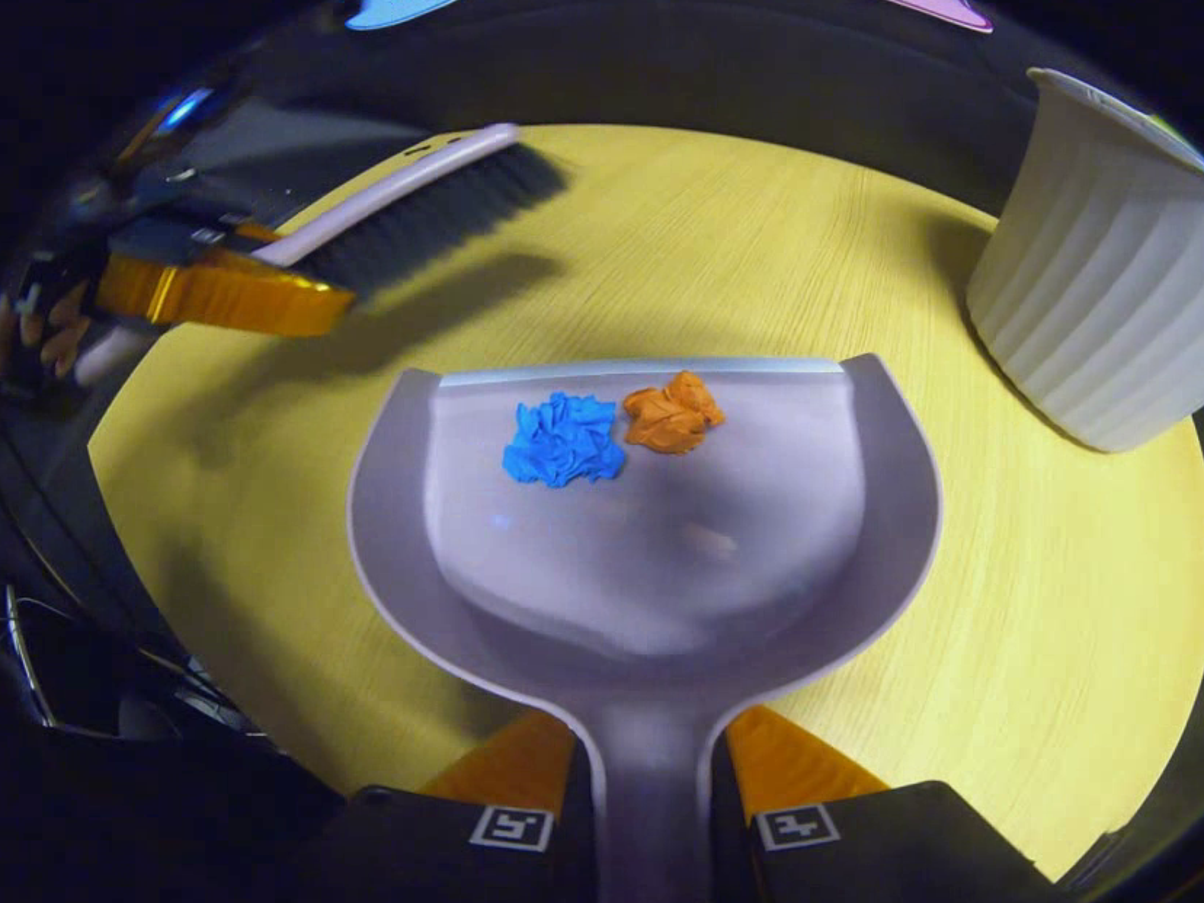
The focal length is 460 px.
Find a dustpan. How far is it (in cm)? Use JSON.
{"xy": [649, 522], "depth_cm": 15.5}
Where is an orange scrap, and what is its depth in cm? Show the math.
Position in the image: (671, 412)
Opposite edges: (624, 437), (714, 400)
Size in pixels = √((714 - 624)² + (437 - 400)²) = 97 px
True size ≈ 3.6 cm
Distance = focal length · true size / size in pixels = 460 · 3.6 / 97 = 17.1 cm
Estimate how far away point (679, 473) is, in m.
0.160
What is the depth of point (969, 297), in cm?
19.6
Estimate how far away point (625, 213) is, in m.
0.253
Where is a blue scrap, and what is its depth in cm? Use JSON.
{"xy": [566, 439], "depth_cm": 16.4}
